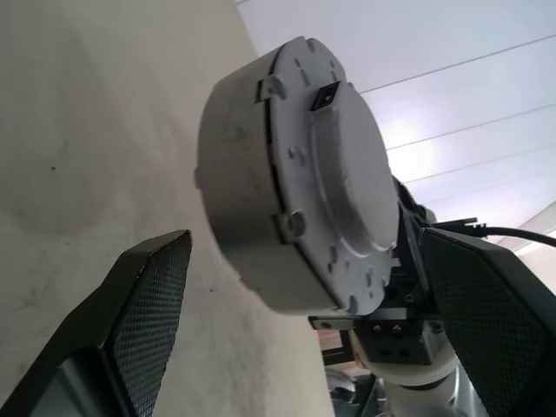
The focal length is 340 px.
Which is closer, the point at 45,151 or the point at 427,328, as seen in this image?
the point at 45,151

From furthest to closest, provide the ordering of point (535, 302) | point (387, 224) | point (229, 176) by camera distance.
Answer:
1. point (387, 224)
2. point (229, 176)
3. point (535, 302)

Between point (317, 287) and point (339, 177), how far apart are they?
29mm

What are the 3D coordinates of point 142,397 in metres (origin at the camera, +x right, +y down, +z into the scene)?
(-0.027, 0.037, 0.068)

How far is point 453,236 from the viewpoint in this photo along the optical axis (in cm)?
8.8

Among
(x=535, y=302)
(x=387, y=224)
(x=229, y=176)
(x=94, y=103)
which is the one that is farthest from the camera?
(x=94, y=103)

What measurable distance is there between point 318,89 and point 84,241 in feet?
0.348

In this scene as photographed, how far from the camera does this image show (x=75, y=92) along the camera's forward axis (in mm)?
155

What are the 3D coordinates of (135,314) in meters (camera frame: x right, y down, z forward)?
(-0.027, 0.020, 0.065)

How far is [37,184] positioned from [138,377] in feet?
0.302

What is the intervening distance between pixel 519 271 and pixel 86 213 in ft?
0.484

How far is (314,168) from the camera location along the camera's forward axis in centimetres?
9.3

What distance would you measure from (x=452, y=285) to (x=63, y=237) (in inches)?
5.12

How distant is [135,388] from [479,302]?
0.235 ft

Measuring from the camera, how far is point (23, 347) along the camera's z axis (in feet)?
0.335

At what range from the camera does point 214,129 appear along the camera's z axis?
9.1 cm

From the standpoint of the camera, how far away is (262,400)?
0.274m

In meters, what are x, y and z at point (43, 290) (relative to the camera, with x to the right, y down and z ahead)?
(-0.078, 0.027, 0.114)

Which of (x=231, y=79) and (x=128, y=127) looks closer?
(x=231, y=79)

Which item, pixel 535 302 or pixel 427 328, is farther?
pixel 427 328

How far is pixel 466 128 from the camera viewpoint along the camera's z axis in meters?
0.894

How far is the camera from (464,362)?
0.082m

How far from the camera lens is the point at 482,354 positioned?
0.246 ft
